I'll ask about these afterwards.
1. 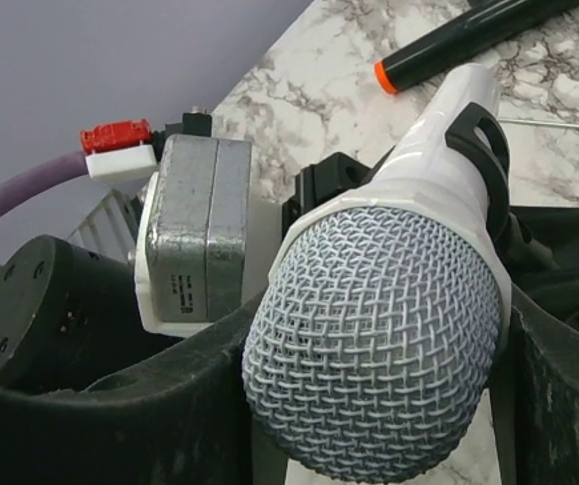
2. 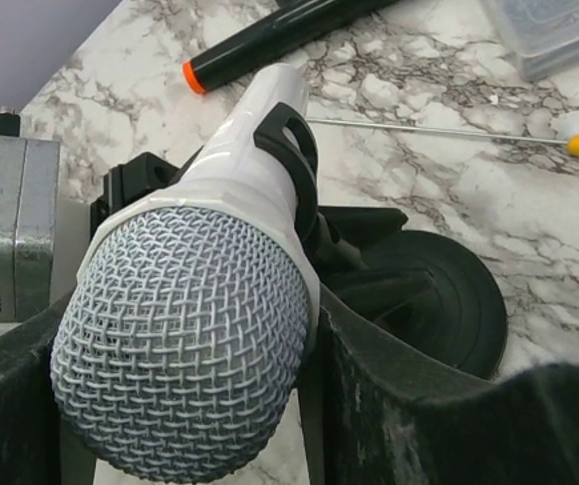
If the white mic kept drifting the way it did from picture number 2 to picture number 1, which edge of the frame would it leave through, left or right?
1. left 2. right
2
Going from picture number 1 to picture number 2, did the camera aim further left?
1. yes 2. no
2
